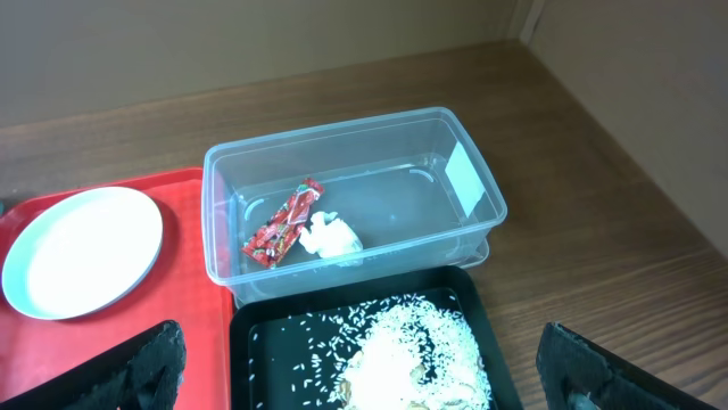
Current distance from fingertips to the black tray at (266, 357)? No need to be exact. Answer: about 14 in
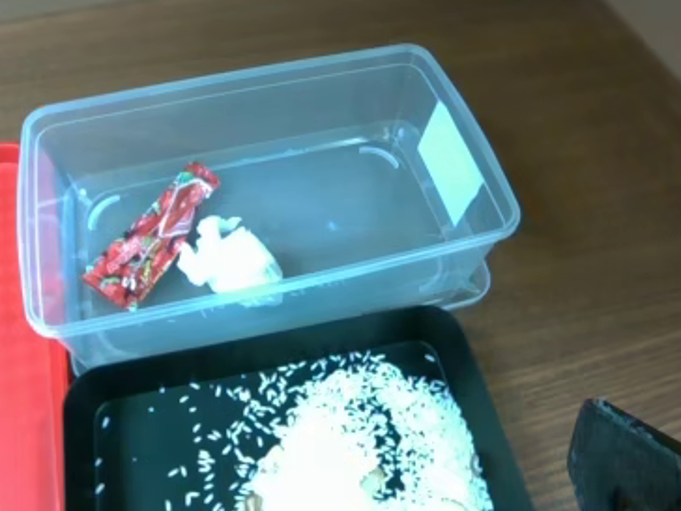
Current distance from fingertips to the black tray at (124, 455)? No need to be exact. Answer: about 14 in
